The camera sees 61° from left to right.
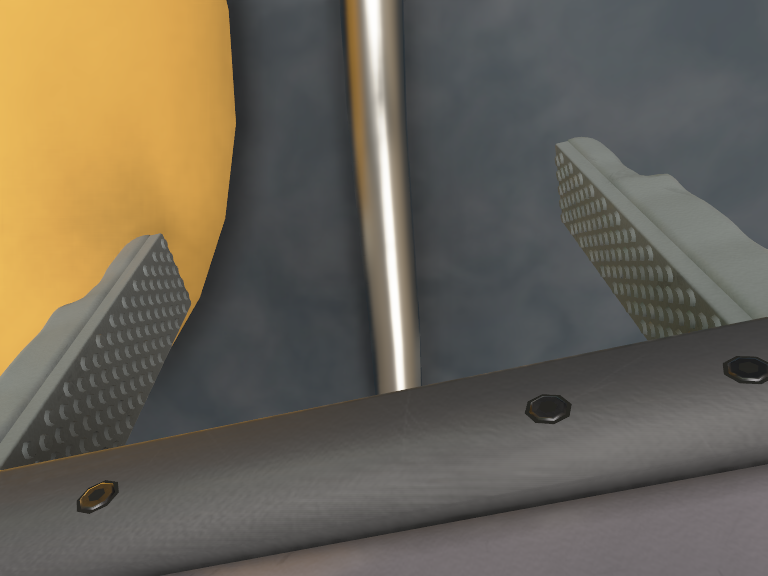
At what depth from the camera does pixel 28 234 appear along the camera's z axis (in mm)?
188

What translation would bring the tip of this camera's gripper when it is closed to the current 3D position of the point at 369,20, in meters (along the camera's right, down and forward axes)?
(0.001, -0.062, 0.009)

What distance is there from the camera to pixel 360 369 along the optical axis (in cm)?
28.4

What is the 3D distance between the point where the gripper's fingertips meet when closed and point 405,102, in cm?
5.3

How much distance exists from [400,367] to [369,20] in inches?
4.94

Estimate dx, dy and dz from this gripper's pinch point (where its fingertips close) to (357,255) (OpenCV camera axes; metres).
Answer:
(-0.005, 0.004, 0.073)

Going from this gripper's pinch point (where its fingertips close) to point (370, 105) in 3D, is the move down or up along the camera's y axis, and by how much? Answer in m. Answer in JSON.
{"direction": "up", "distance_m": 0.040}

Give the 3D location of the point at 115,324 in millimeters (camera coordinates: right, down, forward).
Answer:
(-60, 8, 145)

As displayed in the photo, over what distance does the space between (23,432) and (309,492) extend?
6.8 centimetres

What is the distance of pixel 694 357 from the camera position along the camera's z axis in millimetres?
70

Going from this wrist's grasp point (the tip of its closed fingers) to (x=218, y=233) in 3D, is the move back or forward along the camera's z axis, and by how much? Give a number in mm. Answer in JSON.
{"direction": "forward", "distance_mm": 46}

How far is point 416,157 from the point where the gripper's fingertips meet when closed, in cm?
6.5

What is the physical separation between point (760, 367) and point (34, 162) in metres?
0.180

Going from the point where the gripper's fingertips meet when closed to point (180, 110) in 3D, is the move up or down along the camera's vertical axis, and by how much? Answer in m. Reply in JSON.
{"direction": "up", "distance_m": 0.035}

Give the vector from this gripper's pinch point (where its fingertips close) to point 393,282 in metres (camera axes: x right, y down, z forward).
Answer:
(0.009, 0.015, 0.049)

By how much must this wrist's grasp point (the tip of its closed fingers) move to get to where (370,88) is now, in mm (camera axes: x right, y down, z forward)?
(2, -45, 17)

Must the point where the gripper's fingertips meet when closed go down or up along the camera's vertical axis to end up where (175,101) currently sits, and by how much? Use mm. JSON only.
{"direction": "up", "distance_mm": 37}

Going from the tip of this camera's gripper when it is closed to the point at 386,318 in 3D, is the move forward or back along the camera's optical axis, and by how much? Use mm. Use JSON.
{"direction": "forward", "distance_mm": 56}

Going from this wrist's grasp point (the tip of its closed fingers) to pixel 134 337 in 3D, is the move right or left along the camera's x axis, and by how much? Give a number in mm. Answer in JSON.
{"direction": "left", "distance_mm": 53}

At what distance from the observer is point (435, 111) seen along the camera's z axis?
232 mm
